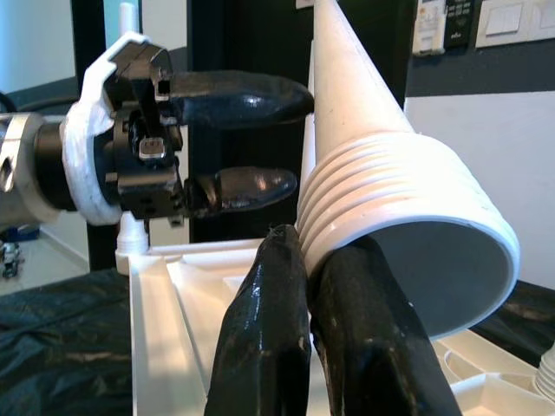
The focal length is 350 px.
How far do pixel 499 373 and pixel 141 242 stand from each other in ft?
1.61

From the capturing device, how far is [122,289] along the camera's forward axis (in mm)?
496

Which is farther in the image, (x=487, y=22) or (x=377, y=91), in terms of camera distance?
(x=487, y=22)

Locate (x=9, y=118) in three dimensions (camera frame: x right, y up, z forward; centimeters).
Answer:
(-13.1, 4.2, 17.0)

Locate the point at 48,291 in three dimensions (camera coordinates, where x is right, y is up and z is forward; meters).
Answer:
(-0.317, -0.121, 0.478)

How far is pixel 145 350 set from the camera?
331mm

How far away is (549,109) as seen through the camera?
56.1 centimetres

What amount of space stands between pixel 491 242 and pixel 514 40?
693 millimetres

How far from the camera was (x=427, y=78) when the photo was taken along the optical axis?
697mm

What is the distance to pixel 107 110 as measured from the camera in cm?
16.4

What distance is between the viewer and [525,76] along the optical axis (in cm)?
58.4

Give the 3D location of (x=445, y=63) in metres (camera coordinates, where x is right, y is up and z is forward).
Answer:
(0.326, 0.274, 0.674)

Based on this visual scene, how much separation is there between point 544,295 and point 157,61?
0.66 m

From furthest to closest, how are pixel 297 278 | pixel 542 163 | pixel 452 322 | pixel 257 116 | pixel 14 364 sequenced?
pixel 542 163 > pixel 14 364 > pixel 257 116 > pixel 452 322 > pixel 297 278

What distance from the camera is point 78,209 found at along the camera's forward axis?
0.559 ft

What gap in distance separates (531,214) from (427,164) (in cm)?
64.4

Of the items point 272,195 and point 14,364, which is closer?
point 272,195

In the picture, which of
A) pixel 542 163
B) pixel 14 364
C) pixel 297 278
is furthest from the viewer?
pixel 542 163

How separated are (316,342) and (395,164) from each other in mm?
41

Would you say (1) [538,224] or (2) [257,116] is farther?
(1) [538,224]

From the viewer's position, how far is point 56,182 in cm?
16.8

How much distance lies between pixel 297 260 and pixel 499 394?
31.7 centimetres

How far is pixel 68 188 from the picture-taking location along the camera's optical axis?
16.8cm
